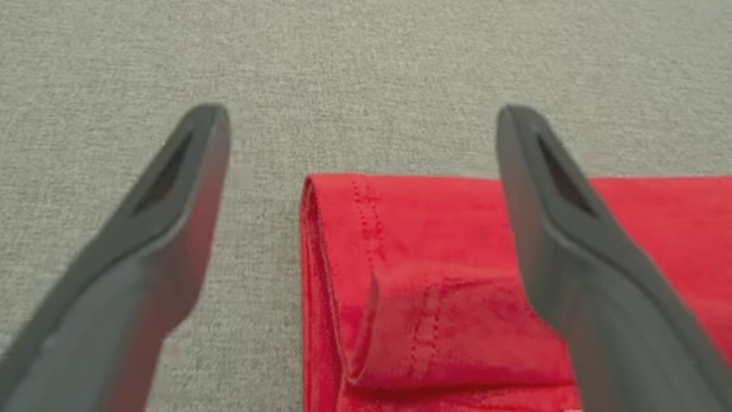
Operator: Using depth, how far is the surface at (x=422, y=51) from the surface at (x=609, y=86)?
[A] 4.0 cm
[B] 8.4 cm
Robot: B
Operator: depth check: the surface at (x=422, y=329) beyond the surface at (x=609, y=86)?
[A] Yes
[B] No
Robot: B
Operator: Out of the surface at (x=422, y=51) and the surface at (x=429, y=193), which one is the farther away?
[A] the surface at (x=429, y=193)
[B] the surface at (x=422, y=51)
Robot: B
